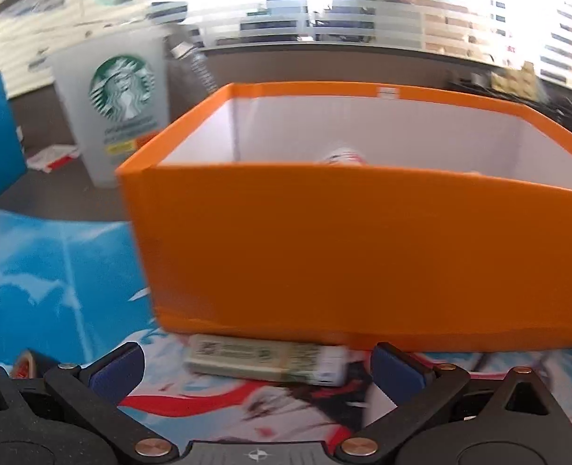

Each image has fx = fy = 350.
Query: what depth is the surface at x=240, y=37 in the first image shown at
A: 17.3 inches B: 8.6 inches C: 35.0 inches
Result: A: 17.3 inches
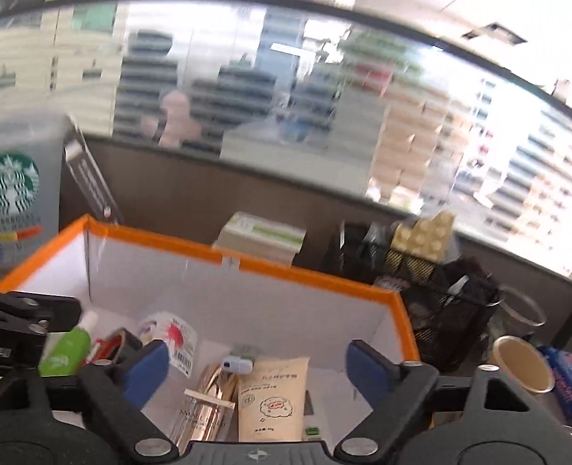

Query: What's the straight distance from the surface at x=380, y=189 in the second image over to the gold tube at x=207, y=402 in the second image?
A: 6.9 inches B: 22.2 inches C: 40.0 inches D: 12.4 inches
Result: D: 12.4 inches
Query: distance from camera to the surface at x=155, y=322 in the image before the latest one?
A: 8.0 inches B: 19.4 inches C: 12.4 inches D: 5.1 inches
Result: A: 8.0 inches
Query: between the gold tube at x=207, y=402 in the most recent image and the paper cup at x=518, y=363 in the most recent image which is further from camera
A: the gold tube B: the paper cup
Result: B: the paper cup
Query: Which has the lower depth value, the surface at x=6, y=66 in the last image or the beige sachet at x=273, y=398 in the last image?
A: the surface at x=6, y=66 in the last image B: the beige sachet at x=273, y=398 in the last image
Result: B: the beige sachet at x=273, y=398 in the last image
